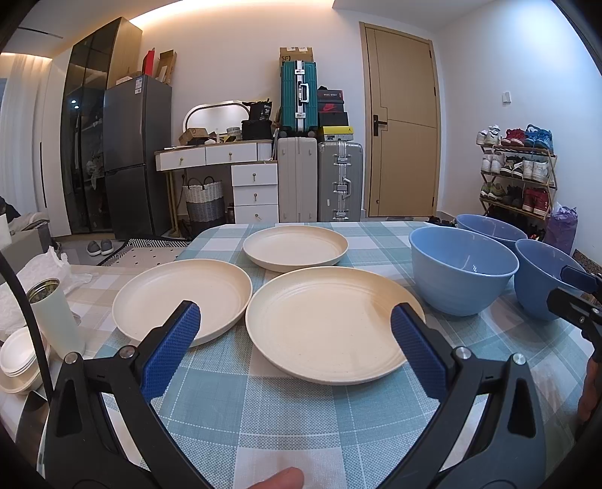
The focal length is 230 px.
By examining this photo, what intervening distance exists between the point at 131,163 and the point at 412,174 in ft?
11.15

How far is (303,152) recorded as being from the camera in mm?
2024

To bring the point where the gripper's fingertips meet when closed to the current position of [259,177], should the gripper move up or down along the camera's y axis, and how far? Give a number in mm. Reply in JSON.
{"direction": "up", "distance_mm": 578}

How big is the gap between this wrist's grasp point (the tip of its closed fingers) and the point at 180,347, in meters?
0.07

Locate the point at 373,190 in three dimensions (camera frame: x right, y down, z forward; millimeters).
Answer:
(1005, -583, 2831)

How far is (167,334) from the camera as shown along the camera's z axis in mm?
77

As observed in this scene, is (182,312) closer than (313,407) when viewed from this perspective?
Yes

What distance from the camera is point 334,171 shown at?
2.08m

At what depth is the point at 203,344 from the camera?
271mm

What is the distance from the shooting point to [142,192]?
1.92 m

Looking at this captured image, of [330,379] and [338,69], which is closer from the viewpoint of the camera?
[330,379]

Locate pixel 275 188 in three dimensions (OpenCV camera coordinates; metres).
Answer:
(-0.183, -0.446, 2.139)

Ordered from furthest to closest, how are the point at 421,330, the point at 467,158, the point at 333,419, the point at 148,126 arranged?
the point at 467,158
the point at 148,126
the point at 333,419
the point at 421,330

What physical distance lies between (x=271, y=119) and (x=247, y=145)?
61.1cm

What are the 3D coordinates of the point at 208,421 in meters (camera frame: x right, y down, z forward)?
(-0.088, 0.187, 0.165)

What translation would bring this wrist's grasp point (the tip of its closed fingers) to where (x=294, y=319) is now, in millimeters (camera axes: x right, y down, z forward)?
(-1, 80, 175)

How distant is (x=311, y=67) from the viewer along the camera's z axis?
1828mm

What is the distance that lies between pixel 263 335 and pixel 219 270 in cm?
20.0

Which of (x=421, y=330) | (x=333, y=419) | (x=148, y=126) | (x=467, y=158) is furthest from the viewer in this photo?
(x=467, y=158)

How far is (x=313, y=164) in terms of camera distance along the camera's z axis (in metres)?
2.07

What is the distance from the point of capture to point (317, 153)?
203.9 centimetres

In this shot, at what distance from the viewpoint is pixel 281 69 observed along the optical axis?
1.87 meters

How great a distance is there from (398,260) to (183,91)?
2.89 metres

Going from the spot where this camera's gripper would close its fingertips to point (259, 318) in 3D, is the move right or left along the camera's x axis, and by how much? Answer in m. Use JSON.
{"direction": "left", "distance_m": 0.048}

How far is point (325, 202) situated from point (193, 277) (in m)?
1.88

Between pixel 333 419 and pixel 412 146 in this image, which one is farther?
pixel 412 146

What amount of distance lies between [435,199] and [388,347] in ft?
11.11
